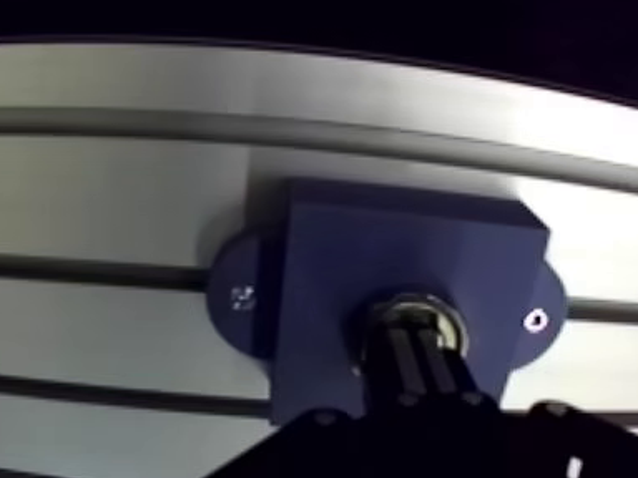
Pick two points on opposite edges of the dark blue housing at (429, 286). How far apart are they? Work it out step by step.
Real size ≈ 11.3 cm
Edges: (208, 309), (555, 274)
Size in pixels = √((555 − 208)² + (309 − 274)²) = 349 px
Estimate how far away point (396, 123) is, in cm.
18.1
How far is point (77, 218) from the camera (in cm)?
19.2
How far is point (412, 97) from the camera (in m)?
0.178
